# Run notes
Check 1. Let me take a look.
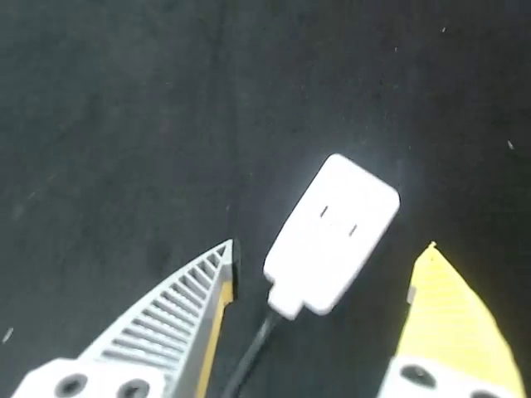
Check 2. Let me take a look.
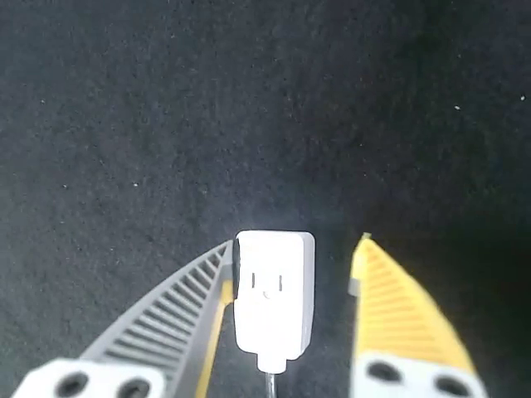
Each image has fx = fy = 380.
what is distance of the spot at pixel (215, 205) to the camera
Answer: Depth: 7.3 in.
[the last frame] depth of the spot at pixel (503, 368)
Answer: Estimated at 5.4 in.
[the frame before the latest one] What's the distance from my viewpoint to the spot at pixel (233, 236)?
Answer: The depth is 6.1 in.
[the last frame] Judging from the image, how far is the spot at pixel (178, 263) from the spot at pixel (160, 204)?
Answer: I'd say 1.3 in.
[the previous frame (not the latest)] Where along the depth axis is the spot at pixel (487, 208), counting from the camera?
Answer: Maybe 6.0 in.
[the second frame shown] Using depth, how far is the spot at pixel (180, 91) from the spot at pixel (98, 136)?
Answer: I get 2.3 in.
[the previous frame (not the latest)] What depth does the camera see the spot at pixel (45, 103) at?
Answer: Its depth is about 6.6 in.
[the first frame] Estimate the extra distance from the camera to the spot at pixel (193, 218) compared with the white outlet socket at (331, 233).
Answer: The spot at pixel (193, 218) is 0.9 in farther back.
